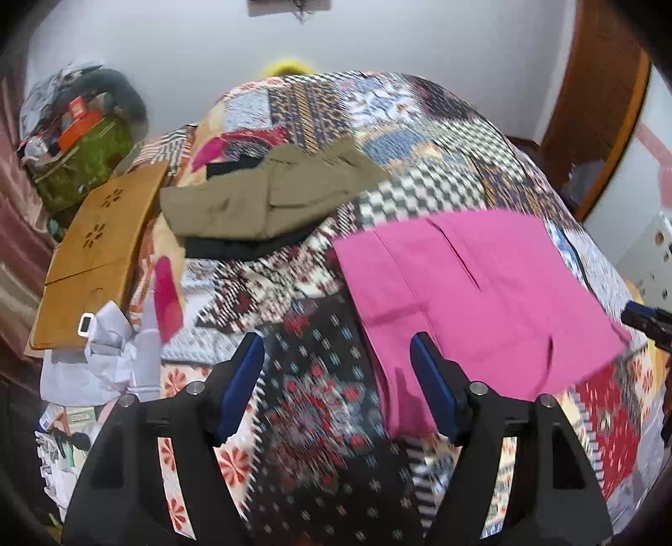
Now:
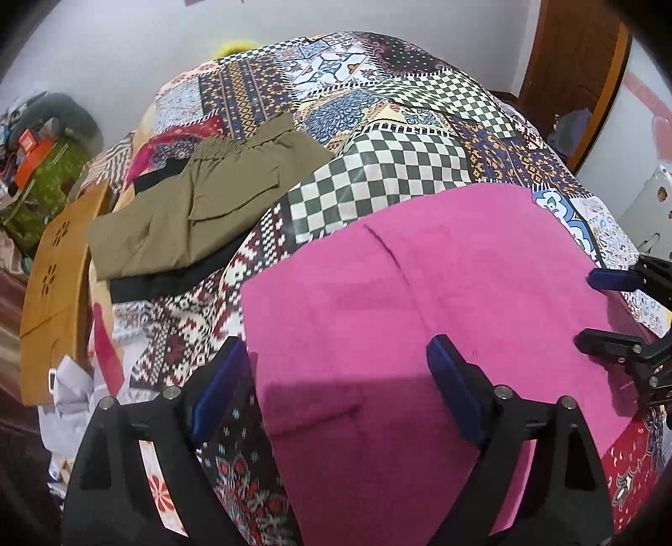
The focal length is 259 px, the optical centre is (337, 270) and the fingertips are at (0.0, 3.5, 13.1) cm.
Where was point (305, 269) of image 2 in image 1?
[387, 239]
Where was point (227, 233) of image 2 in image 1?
[302, 219]
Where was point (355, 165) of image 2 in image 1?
[408, 185]
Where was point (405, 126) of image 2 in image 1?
[443, 163]
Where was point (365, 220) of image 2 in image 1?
[426, 217]
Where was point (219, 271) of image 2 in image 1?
[294, 245]
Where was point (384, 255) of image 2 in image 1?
[444, 241]
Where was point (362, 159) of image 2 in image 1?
[414, 183]
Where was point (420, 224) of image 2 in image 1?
[465, 226]
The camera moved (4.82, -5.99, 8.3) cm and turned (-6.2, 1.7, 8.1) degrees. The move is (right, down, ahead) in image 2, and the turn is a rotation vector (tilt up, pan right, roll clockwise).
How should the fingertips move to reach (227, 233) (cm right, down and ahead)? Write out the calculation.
Same point in image 1: (302, 219)
Lens distortion: too large to triangulate
Estimated depth ≈ 25.4 cm
Right of the camera ≈ -11.6 cm
Down from the camera ≈ -3.9 cm
From the fingertips = (right, down, depth) - fingertips = (-11.6, -3.9, 25.4) - (0.0, 3.5, 13.1) = (-11.6, -7.4, 12.3) cm
Would the fingertips close on that exact spot? no
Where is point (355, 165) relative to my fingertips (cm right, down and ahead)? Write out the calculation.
Same point in image 1: (408, 185)
Lens distortion: too large to triangulate
Estimated depth ≈ 21.7 cm
Right of the camera ≈ 1.5 cm
Down from the camera ≈ -9.3 cm
From the fingertips = (right, down, depth) - fingertips = (1.5, -9.3, 21.7) - (0.0, 3.5, 13.1) = (1.5, -12.8, 8.6) cm
Would the fingertips close on that exact spot? no
